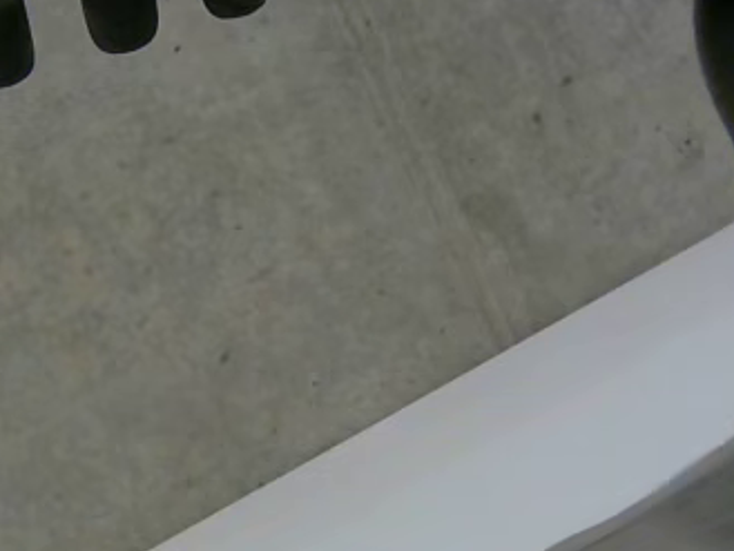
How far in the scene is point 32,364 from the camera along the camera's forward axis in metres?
0.599

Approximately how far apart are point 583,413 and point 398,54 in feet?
1.071

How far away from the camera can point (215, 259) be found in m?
0.641

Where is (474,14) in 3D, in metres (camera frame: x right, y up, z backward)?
(0.080, 0.200, -0.706)

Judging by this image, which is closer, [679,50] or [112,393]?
[112,393]

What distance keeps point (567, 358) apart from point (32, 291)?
1.227 feet

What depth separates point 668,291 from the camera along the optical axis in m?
0.655

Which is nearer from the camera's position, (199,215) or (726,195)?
(199,215)

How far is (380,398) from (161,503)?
184 mm

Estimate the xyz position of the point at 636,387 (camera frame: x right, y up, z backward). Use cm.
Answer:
(14.6, -6.2, -49.7)

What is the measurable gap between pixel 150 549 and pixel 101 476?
0.216 feet

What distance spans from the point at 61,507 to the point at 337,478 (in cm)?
20.4

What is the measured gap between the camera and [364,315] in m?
0.674

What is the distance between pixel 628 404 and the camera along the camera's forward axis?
0.478 metres

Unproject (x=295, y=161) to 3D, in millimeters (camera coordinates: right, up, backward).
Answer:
(-55, 84, -661)

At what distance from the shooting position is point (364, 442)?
0.631 metres

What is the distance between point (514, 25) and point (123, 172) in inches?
12.80

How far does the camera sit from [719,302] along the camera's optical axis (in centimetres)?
57.7

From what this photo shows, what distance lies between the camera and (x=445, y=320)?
69.3cm

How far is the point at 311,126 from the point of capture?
2.183ft

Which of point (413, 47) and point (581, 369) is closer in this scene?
point (581, 369)
